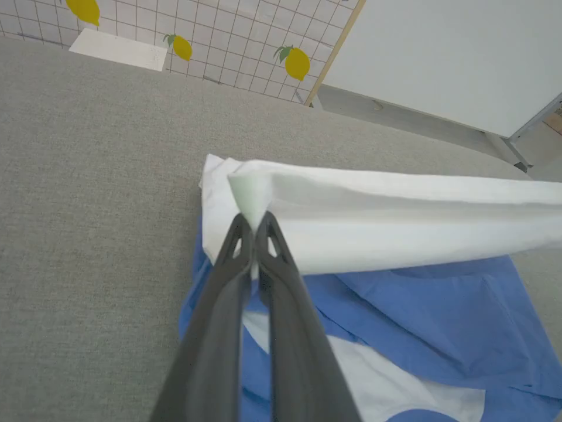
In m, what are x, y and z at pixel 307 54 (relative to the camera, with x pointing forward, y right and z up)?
(0.852, 0.078, 0.465)

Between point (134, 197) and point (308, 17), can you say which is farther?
point (308, 17)

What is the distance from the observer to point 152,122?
28.6cm

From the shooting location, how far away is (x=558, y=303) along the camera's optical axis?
1.225 feet

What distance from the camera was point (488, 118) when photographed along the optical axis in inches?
56.97

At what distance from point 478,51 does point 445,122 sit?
0.405 metres

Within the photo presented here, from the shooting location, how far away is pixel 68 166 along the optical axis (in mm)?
219

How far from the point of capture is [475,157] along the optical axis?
1.825ft

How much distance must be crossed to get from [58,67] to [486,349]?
1.672 ft

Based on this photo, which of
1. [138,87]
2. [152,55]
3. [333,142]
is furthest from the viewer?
[152,55]

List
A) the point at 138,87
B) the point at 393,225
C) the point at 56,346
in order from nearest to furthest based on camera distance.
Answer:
the point at 56,346 < the point at 393,225 < the point at 138,87

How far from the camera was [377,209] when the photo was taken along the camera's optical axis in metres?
0.199

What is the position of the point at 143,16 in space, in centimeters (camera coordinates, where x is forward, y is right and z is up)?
(69.1, -36.0, 51.5)

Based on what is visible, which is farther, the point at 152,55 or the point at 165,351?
the point at 152,55

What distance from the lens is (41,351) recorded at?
151 millimetres

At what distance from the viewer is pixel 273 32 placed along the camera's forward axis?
78.2 cm

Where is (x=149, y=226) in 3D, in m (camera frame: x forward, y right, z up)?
(0.219, -0.105, -0.012)

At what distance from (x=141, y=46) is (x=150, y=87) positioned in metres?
0.564

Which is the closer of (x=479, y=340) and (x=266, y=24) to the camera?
(x=479, y=340)

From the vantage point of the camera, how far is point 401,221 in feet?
0.694

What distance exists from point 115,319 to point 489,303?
1.068 feet

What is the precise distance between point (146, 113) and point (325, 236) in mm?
234

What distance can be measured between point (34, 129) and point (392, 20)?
44.87 inches
